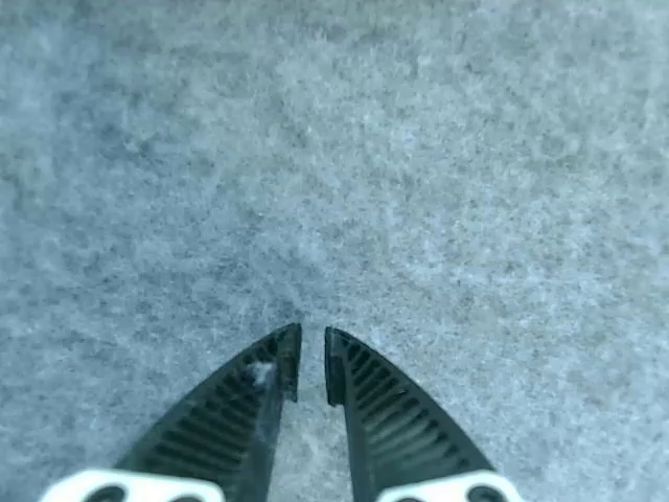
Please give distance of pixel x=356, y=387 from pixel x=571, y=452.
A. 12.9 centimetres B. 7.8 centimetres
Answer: B.
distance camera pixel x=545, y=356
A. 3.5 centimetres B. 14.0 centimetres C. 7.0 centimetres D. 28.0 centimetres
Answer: B.
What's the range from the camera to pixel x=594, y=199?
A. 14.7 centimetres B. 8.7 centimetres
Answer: A.
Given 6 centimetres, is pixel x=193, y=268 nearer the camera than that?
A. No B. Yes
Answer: A.
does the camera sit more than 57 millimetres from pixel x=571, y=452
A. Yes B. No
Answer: A.
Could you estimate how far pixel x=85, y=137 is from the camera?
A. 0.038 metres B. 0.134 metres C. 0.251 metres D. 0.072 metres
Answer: B.
